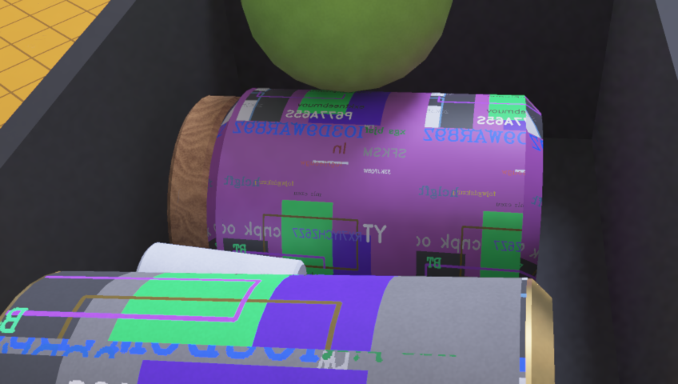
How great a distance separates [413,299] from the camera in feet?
0.509

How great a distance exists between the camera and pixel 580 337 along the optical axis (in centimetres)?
29.4

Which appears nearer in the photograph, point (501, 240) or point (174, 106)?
point (501, 240)

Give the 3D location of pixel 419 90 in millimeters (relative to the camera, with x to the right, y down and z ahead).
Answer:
(40, -51, 386)

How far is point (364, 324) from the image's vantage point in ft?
0.494

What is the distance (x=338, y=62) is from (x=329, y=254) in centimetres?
6.4

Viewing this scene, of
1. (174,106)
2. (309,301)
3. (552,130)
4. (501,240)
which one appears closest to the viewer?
(309,301)

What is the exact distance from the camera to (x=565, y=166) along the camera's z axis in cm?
37.2

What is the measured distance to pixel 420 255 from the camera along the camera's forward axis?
254 mm

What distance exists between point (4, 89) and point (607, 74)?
354 mm

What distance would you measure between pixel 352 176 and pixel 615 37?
148mm

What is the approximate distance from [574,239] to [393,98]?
11.4 centimetres

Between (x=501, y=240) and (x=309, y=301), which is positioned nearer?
(x=309, y=301)

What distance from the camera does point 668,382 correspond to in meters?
0.208

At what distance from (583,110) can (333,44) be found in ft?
0.577

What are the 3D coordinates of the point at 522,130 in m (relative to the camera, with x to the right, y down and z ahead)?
(0.061, -0.020, 0.255)

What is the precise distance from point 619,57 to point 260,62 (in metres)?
0.173

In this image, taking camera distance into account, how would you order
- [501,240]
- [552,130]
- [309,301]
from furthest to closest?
[552,130] → [501,240] → [309,301]

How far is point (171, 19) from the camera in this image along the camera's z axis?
31.4 centimetres

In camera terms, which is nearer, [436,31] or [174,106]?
[436,31]

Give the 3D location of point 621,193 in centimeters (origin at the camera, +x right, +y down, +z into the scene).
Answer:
(10.8, 0.0, 29.4)

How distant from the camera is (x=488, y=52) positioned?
366mm

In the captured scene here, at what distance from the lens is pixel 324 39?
249 mm
